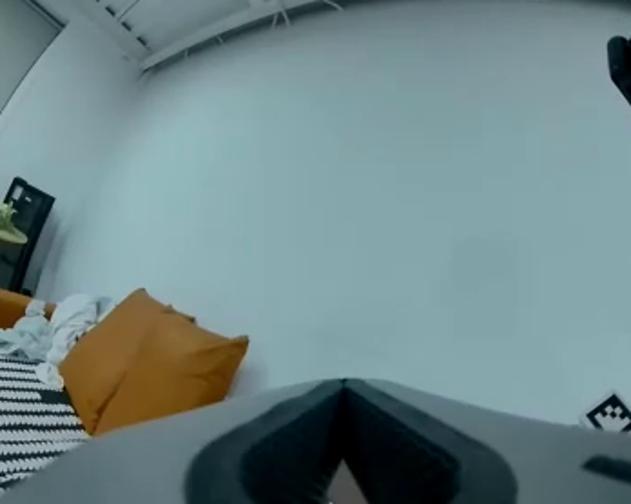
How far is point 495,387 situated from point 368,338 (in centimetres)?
33.1

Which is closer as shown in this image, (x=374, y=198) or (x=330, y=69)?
(x=374, y=198)

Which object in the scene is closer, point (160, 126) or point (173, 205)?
point (173, 205)

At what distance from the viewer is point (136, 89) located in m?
2.315

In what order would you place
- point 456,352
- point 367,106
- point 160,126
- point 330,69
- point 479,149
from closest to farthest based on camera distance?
1. point 456,352
2. point 479,149
3. point 367,106
4. point 330,69
5. point 160,126

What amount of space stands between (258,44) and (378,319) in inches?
72.67

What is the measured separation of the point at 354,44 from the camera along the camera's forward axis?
1119 millimetres

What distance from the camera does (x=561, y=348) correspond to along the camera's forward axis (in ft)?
1.527

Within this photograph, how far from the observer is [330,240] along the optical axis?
82.0 cm

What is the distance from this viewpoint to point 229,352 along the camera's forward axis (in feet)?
2.341

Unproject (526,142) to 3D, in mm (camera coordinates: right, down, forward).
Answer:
(623, -329, 642)

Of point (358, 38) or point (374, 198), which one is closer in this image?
point (374, 198)

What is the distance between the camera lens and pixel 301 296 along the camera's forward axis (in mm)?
802

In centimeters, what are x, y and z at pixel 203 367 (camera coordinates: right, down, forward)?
(-29.4, 30.1, 66.5)

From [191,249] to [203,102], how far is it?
102.3 centimetres

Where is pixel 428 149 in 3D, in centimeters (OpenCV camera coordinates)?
(35.1, -32.2, 77.6)

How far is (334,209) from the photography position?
2.790 ft

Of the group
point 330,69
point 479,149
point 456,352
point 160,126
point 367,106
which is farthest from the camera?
point 160,126

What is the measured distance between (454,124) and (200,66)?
6.565 ft

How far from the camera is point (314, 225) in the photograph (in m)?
0.862

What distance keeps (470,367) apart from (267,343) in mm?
562

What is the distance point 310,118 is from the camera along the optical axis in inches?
41.12

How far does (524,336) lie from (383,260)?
40.6cm
